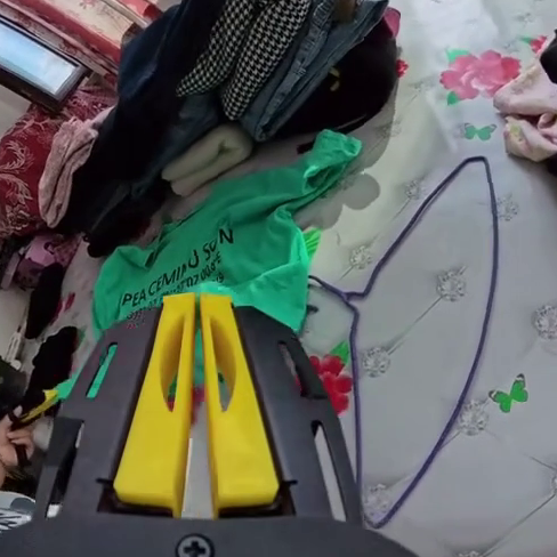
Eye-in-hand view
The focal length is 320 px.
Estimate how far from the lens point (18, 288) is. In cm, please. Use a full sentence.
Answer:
Point (18, 288) lies at roughly 124.2 centimetres from the camera.
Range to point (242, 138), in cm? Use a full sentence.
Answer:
Point (242, 138) lies at roughly 59.4 centimetres from the camera.
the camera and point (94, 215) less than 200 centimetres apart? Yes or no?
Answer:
yes
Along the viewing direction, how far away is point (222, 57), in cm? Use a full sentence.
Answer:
Point (222, 57) has a depth from the camera of 44.7 centimetres.
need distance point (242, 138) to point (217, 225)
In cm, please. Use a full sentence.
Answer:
In the real scene, point (242, 138) and point (217, 225) are separated by 17.8 centimetres, point to point.
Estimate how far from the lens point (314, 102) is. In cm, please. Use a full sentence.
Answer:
The distance from the camera to point (314, 102) is 50.3 centimetres.
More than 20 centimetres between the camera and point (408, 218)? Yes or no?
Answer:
yes
